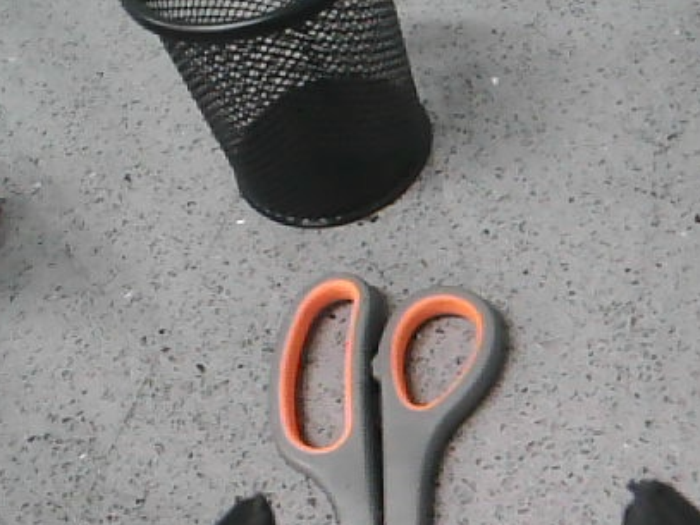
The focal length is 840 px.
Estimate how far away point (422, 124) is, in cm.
33.3
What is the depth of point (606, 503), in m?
0.25
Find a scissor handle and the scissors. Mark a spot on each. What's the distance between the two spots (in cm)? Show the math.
Scissor handle: at (343, 465), depth ≈ 25.7 cm
Scissors: at (377, 470), depth ≈ 25.8 cm
Gap across the image ≈ 1.1 cm
Depth gap = 25.8 - 25.7 = 0.1 cm
Straight-line distance = √(gap across the image² + depth gap²) = √(1.1² + 0.1²) = 1.1 cm
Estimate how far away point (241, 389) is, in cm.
29.1
